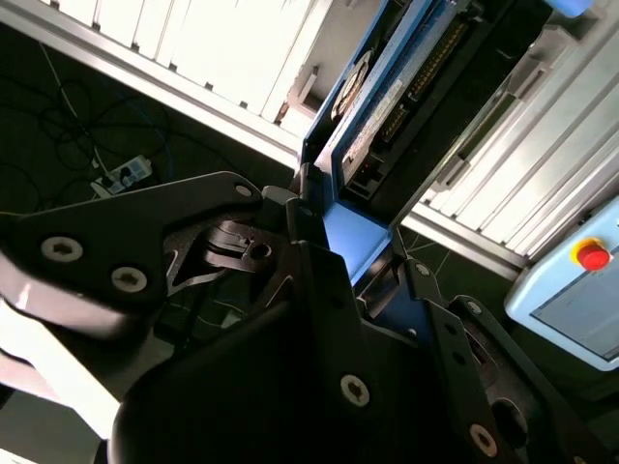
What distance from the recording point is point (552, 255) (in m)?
0.45

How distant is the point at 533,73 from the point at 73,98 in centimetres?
134.8

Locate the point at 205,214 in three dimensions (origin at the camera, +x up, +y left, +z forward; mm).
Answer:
(4, 26, 95)

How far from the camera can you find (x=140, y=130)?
1286 mm

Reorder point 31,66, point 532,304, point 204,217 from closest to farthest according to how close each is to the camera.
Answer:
point 204,217, point 532,304, point 31,66

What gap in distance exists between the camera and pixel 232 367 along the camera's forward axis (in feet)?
0.22

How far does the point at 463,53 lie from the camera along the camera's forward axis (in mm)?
113

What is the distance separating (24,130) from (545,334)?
1.58 metres

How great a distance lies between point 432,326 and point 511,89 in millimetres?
358

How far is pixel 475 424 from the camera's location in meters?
0.07

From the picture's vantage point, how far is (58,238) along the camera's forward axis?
6.9cm

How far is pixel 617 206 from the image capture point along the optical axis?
41.4 centimetres

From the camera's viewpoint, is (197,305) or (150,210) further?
(197,305)

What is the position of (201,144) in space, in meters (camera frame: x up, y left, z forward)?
(0.293, 0.365, 1.306)

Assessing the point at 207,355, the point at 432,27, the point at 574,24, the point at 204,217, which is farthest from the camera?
the point at 574,24

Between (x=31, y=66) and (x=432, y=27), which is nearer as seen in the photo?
(x=432, y=27)

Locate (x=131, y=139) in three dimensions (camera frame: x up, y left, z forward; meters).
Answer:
(0.310, 0.607, 1.301)

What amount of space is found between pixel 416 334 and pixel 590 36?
41.5cm

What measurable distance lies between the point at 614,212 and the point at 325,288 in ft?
1.55

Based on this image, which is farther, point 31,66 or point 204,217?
point 31,66

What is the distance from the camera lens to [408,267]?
124 mm

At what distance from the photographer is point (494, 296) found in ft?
5.34
